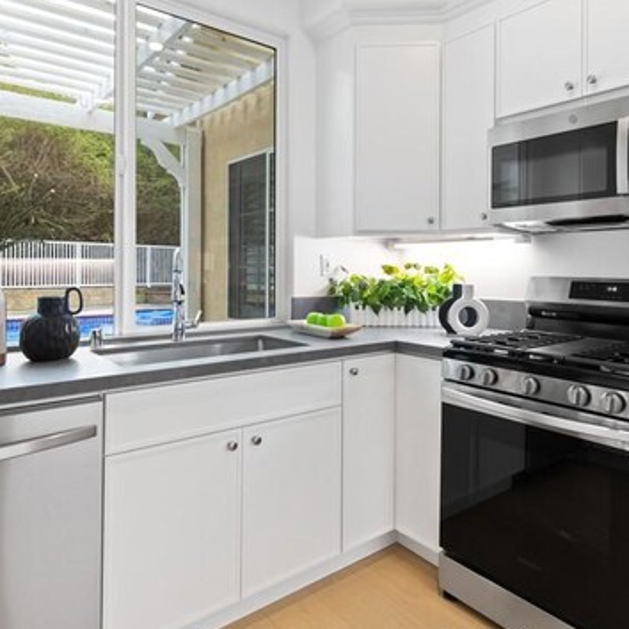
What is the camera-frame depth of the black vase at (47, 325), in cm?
176.3
